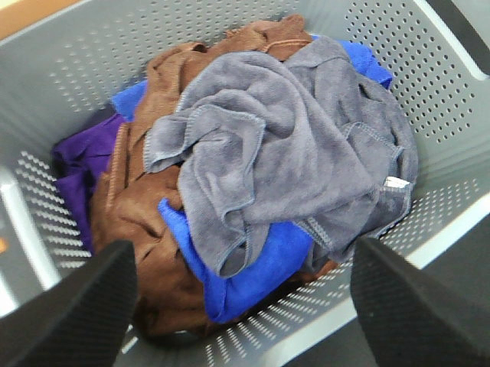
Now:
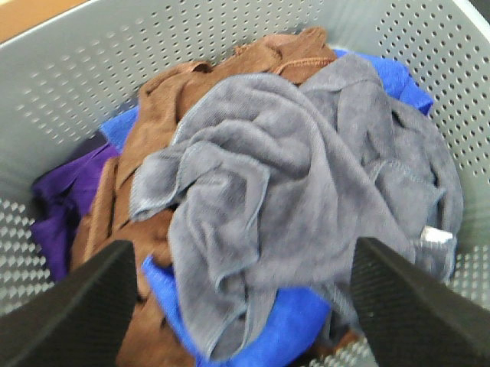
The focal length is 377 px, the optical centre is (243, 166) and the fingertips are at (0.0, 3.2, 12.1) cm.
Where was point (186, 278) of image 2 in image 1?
[196, 216]
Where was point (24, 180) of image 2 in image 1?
[47, 143]
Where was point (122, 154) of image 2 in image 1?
[134, 120]
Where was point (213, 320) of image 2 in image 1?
[220, 246]
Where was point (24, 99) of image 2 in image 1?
[56, 67]
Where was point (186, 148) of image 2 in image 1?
[190, 113]
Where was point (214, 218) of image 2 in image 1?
[217, 168]
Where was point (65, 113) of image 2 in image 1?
[85, 83]
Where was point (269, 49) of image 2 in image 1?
[256, 32]
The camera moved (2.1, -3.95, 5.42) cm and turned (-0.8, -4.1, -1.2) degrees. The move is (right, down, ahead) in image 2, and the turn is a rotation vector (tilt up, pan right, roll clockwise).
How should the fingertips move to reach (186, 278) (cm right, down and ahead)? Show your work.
Match in image 1: (196, 216)
Lens distortion: small
Without the rotation = (196, 216) rotated by (0.8, 4.1, 1.2) degrees = (222, 210)
Parallax in y = 210 − 278 = -68 px
Pixels from centre = 210 − 166 = 44 px
Depth = (focal length × move down − pixels from centre × move ahead) / parallax = (377 × (-3.95) − 44 × 5.42) / (-68) = (-1489.15 − 238.48) / (-68) = -1727.63 / (-68) = 25.4 cm
Right of the camera = (x − centre x) × depth / focal length = (186 − 243) × 25.4 / 377 = -3.8 cm
Down from the camera = (y − centre y) × depth / focal length = (278 − 166) × 25.4 / 377 = 7.5 cm
From the fingertips = (right, down, depth) − fingertips = (-3.8, 7.5, 25.4) − (0.0, 3.2, 12.1) = (-3.8, 4.3, 13.3) cm
Between the fingers? no
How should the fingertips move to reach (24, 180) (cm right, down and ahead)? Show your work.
Match in image 1: (47, 143)
Lens distortion: small
Without the rotation = (47, 143) rotated by (0.8, 4.1, 1.2) degrees = (80, 135)
Parallax in x = 80 − 24 = 56 px
Pixels from centre = 80 − 243 = -163 px
Depth = (focal length × move right − pixels from centre × move ahead) / parallax = (377 × 2.1 − (-163) × 5.42) / 56 = (791.7 − (-883.46)) / 56 = 1675.16 / 56 = 29.9 cm
Right of the camera ≈ -17.1 cm
Down from the camera ≈ 1.1 cm
From the fingertips = (right, down, depth) − fingertips = (-17.1, 1.1, 29.9) − (0.0, 3.2, 12.1) = (-17.1, -2.1, 17.8) cm
Between the fingers? no
